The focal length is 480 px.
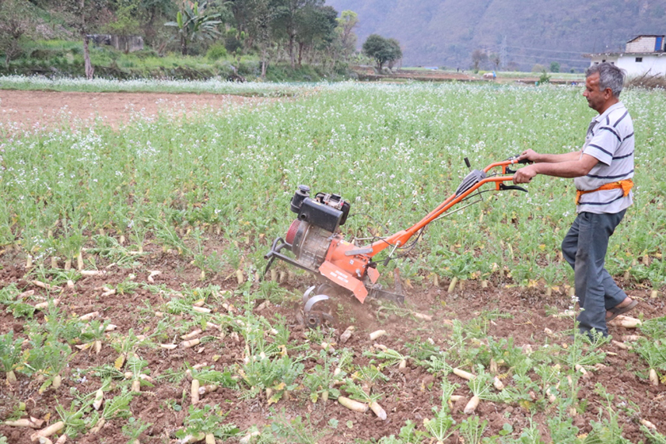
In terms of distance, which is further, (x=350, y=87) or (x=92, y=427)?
(x=350, y=87)

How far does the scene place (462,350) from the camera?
3.64m

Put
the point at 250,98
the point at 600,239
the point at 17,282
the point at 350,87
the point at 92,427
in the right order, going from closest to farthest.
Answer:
the point at 92,427 < the point at 600,239 < the point at 17,282 < the point at 250,98 < the point at 350,87

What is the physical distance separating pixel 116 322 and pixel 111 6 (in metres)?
39.5

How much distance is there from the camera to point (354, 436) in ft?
9.92

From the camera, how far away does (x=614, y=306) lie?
4.17 meters

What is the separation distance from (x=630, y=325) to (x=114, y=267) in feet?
16.3

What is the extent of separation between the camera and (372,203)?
21.5 ft

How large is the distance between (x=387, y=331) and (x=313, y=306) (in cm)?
67

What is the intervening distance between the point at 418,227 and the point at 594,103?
1666 mm

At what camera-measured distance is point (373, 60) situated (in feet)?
242

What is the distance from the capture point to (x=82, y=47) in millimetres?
31203

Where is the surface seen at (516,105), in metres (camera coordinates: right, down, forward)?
(6.10, -3.86, 16.06)

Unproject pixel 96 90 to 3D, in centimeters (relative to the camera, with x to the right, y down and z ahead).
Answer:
(-1028, -570, 2098)

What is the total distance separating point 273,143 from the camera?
30.4ft

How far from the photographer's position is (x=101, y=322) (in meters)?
4.09

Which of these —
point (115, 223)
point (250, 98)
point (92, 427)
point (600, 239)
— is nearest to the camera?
point (92, 427)

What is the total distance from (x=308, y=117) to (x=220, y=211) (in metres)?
6.89

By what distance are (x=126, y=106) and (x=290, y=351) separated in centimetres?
1262

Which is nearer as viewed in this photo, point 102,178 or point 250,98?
point 102,178

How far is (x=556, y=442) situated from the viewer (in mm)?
2707

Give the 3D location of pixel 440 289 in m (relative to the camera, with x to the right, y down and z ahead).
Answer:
(1.08, 0.68, 4.87)

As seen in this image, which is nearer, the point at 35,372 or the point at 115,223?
the point at 35,372
